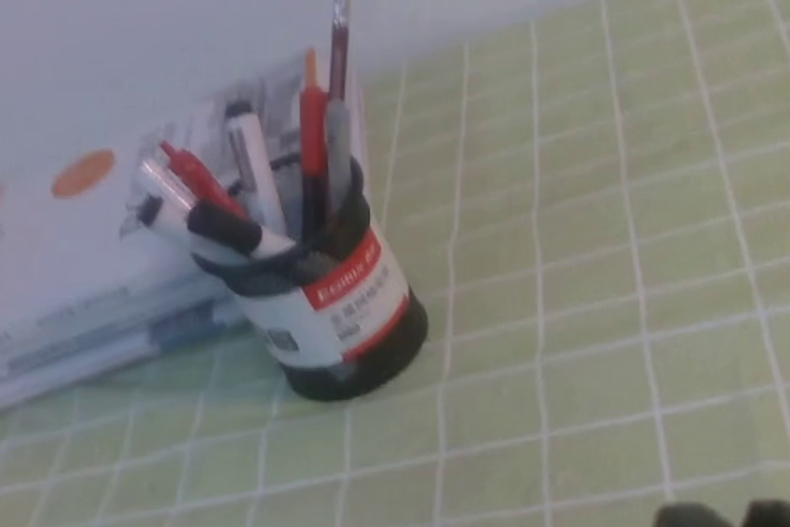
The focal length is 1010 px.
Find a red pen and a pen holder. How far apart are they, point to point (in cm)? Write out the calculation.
Red pen: at (184, 161), depth: about 46.5 cm
Pen holder: at (333, 306), depth: about 47.6 cm
Difference across the image: about 9.5 cm
Depth difference = 47.6 - 46.5 = 1.1 cm
Total distance = sqrt(difference across the image^2 + depth difference^2) = sqrt(9.5^2 + 1.1^2) = 9.6 cm
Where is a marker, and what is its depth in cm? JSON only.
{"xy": [243, 126], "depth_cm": 49.0}
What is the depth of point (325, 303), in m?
0.474
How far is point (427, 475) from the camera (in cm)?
45.7
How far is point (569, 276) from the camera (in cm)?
50.9
